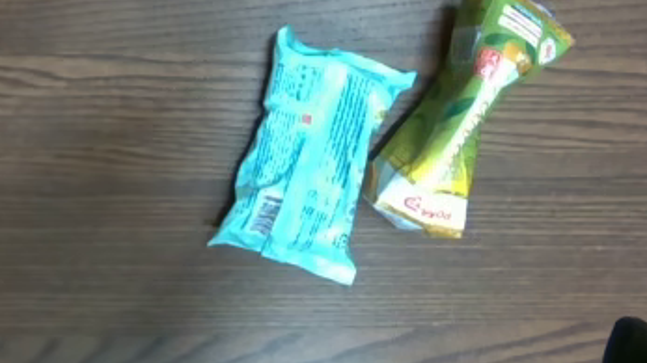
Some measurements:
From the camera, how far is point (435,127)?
31.2 centimeters
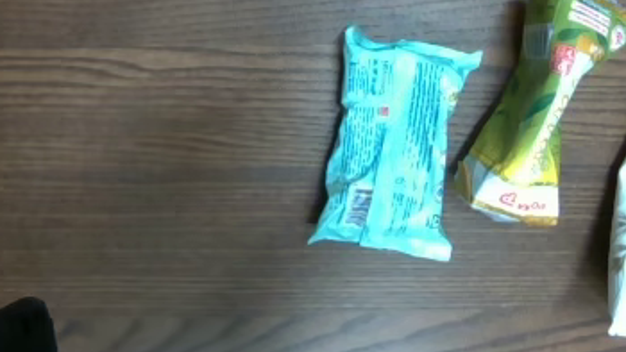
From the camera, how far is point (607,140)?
35.4 centimeters
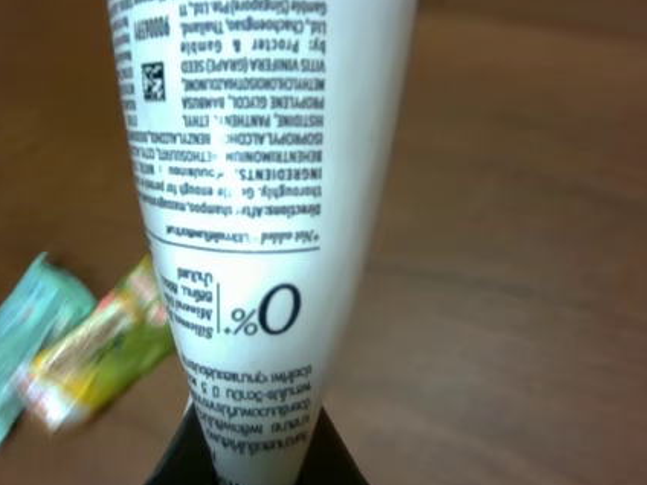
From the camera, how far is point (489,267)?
39.3 centimeters
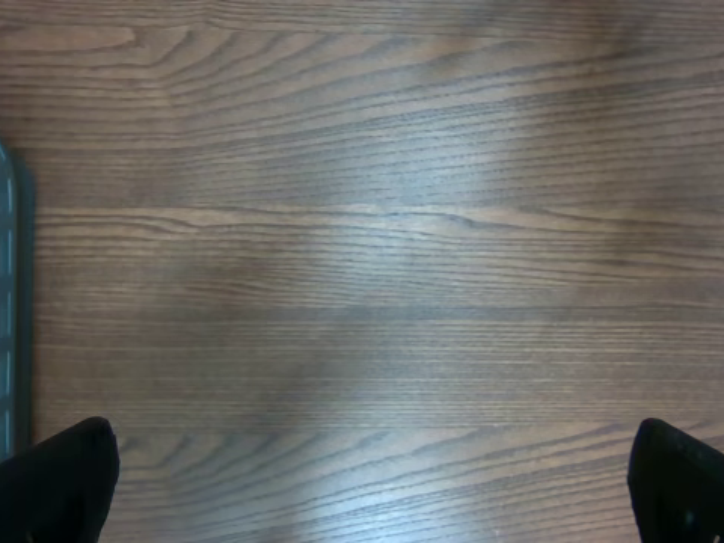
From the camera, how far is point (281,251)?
34.9 centimeters
